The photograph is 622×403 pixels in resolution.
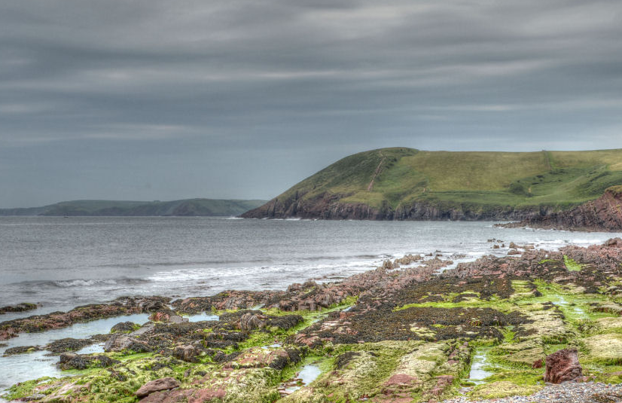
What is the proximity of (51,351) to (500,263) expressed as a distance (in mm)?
52522

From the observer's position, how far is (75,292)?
57.4 meters

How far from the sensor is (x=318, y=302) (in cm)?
4569

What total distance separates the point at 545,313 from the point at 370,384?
1801 centimetres

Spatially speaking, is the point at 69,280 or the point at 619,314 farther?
the point at 69,280

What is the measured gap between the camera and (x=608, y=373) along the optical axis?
83.9ft

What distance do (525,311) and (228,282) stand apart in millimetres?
36137

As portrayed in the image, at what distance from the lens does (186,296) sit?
181 feet

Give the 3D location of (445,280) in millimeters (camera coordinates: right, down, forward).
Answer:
(13048, 7923, 57073)

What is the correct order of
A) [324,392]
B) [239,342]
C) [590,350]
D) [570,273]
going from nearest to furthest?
[324,392], [590,350], [239,342], [570,273]

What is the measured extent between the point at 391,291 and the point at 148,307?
2199 centimetres

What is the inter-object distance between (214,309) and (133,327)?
9.76 meters

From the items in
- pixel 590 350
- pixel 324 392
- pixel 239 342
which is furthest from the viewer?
pixel 239 342

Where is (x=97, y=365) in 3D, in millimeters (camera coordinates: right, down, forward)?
(-11729, 9046, 28966)

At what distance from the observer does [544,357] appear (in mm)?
28381

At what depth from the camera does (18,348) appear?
33317 mm

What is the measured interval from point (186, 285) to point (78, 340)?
28.3m

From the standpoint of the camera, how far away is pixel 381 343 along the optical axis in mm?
31842

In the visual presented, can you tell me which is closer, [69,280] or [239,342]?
[239,342]

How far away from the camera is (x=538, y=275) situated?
5872 centimetres

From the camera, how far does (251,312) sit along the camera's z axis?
40.6 metres

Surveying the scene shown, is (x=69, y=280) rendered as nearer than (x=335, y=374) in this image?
No

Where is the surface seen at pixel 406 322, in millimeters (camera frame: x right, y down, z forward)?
(6102, 8022, 37701)
